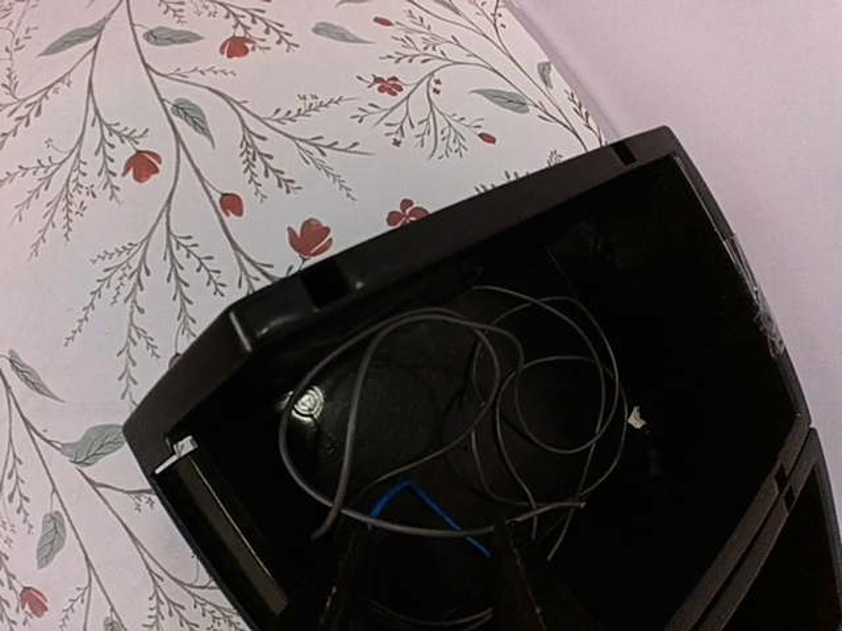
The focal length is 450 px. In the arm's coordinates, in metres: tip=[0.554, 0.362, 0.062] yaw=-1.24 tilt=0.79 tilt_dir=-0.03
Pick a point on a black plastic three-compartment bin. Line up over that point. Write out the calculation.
Black plastic three-compartment bin: pixel (750, 502)
Where the gripper would land: (387, 517)
Offset right in the picture ≈ 0.089 m
Offset up in the picture ≈ -0.004 m
Picture right, in the arm's axes = (cos(yaw), sin(yaw)) = (cos(-1.24), sin(-1.24)) = (0.325, -0.946)
Picture up, in the arm's axes = (-sin(yaw), cos(yaw)) = (0.946, 0.325)
Move = offset right × picture right + offset up × picture up = 0.089 × (0.325, -0.946) + (-0.004) × (0.946, 0.325) = (0.025, -0.085) m
Goal = tip + move = (0.554, 0.362) + (0.025, -0.085) = (0.579, 0.277) m
Distance to move = √(0.025² + (-0.085)²) = 0.089 m
Lined up to begin with (within 0.02 m)? 0.089 ≥ 0.02, so no
